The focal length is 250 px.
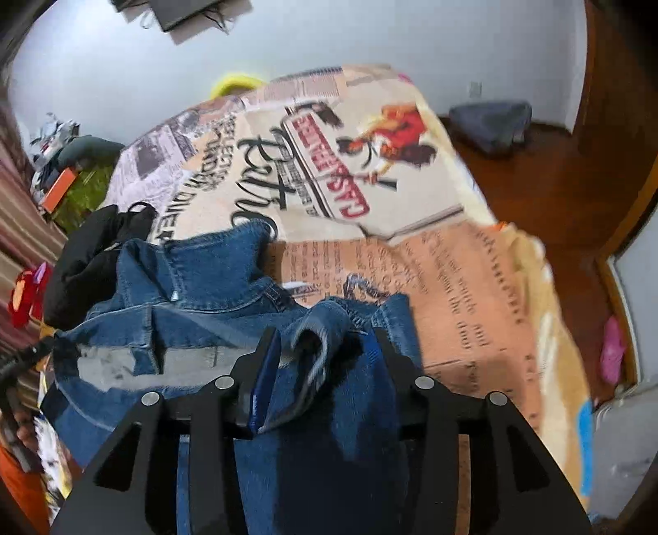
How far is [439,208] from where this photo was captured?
0.29 metres

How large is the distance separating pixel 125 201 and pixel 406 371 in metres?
0.58

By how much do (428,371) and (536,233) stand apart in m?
1.01

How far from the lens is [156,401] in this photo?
6.1 cm

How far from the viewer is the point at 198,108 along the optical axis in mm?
507

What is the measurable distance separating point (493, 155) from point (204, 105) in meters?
1.22

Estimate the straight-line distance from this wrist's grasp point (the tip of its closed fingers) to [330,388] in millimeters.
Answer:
30

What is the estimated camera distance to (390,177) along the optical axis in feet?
1.06

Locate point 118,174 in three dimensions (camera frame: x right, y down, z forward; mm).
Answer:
(-502, -241, 444)

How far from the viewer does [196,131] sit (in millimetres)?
470

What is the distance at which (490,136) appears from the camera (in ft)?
2.76

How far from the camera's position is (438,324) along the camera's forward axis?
6.37 inches

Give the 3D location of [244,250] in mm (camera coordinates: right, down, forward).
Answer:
(-71, -20, 227)

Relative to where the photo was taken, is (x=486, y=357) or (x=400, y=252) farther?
(x=400, y=252)

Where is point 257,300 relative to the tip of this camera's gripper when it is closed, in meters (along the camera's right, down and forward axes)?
(-0.055, -0.012, 0.082)

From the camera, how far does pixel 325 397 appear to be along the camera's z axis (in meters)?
0.13

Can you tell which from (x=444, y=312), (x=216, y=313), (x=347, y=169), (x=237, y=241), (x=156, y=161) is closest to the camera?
(x=444, y=312)

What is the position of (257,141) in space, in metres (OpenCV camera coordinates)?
(-0.116, -0.236, 0.409)

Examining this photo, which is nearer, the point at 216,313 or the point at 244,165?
the point at 216,313

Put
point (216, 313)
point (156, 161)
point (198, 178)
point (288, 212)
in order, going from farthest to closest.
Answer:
point (156, 161) > point (198, 178) > point (288, 212) > point (216, 313)

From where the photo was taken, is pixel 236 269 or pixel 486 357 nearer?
pixel 486 357

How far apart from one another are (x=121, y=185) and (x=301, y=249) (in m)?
0.50

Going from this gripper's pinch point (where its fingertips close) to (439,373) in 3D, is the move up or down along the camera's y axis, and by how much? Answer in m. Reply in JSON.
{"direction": "down", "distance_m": 0.028}

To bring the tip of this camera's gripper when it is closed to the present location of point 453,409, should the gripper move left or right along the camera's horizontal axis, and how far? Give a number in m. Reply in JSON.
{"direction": "right", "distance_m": 0.038}

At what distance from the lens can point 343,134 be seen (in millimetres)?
381

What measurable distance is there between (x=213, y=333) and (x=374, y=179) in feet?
0.90

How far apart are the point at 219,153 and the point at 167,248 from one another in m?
0.27
